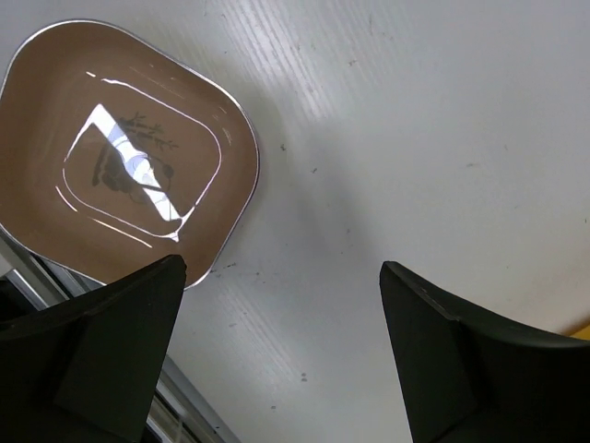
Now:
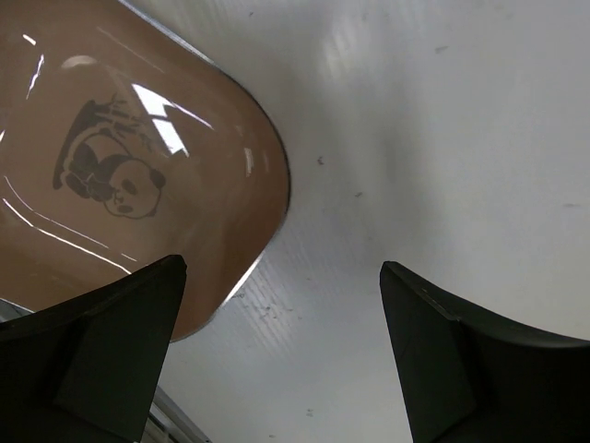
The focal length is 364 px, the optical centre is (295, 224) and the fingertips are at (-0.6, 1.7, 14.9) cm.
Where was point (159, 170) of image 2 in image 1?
[169, 164]
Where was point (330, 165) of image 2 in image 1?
[289, 150]
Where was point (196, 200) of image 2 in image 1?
[196, 185]
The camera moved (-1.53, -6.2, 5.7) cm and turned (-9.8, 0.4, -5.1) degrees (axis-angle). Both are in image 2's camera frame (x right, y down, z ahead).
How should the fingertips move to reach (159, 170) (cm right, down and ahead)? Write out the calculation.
Same point in image 1: (169, 164)
Lens distortion: small
Corrected for the turn = (169, 164) rotated by (9.8, -0.4, 5.1) degrees = (169, 85)
Shift in y = 85 − 170 = -85 px
Pixels from centre = 85 − 224 = -139 px
Depth = (focal length × move down − pixels from centre × move ahead) / shift = (364 × (-6.2) − (-139) × 5.7) / (-85) = (-2256.8 − (-792.3)) / (-85) = -1464.5 / (-85) = 17.2 cm
Right of the camera = (x − centre x) × depth / focal length = (159 − 295) × 17.2 / 364 = -6.4 cm
Down from the camera = (y − centre y) × depth / focal length = (170 − 224) × 17.2 / 364 = -2.6 cm
Offset = (right, down, depth) − fingertips = (-6.4, -2.6, 17.2) − (-0.6, 1.7, 14.9) = (-5.8, -4.3, 2.3) cm
Is that point where the fingertips would close? no
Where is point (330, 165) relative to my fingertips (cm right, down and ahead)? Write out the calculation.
Same point in image 1: (289, 150)
Lens distortion: small
Corrected for the turn = (289, 150) rotated by (9.8, -0.4, 5.1) degrees = (296, 82)
Shift in y = 82 − 165 = -83 px
Pixels from centre = 82 − 224 = -142 px
Depth = (focal length × move down − pixels from centre × move ahead) / shift = (364 × (-6.2) − (-142) × 5.7) / (-83) = (-2256.8 − (-809.4)) / (-83) = -1447.4 / (-83) = 17.4 cm
Right of the camera = (x − centre x) × depth / focal length = (330 − 295) × 17.4 / 364 = 1.7 cm
Down from the camera = (y − centre y) × depth / focal length = (165 − 224) × 17.4 / 364 = -2.8 cm
Offset = (right, down, depth) − fingertips = (1.7, -2.8, 17.4) − (-0.6, 1.7, 14.9) = (2.3, -4.5, 2.5) cm
Is that point where the fingertips would close? no
